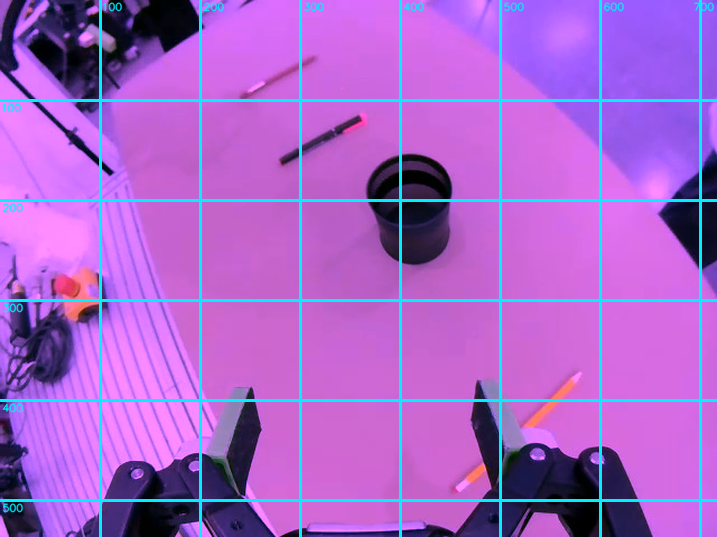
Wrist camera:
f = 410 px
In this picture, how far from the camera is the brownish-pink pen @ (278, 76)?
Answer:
59.9cm.
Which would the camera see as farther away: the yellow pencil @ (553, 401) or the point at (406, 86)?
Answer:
The point at (406, 86).
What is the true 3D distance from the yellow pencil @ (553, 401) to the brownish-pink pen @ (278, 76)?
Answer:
60.9cm.
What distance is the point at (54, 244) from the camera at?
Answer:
64.9cm.
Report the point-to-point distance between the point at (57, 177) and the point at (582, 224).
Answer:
205.5cm.
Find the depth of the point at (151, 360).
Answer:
63.0cm.
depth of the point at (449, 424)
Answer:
39.6cm.
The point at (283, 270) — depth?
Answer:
48.6cm.
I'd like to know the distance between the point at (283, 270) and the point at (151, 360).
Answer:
34.0cm.
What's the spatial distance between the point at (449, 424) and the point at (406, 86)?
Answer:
46.0cm.
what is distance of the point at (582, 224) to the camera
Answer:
43.7cm.
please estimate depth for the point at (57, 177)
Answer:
151.3cm.
